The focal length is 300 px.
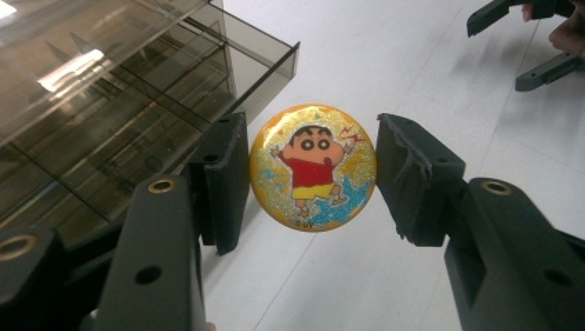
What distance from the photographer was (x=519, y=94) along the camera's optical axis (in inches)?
12.68

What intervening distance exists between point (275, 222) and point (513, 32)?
0.40 metres

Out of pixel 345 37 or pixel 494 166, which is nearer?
pixel 494 166

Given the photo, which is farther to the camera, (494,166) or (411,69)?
(411,69)

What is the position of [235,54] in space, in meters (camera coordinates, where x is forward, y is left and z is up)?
(0.230, 0.044, 0.086)

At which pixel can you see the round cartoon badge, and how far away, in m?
(313, 167), 0.092 m

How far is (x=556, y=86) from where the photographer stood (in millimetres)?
332

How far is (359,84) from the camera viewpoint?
1.030 ft

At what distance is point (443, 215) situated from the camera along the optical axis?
0.07m

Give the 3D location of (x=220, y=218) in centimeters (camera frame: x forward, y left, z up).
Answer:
(7.5, 1.8, -1.3)

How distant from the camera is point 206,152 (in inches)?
3.07

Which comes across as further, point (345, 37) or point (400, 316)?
point (345, 37)

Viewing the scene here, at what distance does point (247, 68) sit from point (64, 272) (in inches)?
7.87

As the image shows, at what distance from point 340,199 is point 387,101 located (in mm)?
240

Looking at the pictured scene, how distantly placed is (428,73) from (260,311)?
293 mm

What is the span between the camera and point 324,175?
92 millimetres

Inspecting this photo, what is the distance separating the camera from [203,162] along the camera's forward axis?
0.241ft

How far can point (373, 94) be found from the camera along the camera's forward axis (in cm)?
30.8
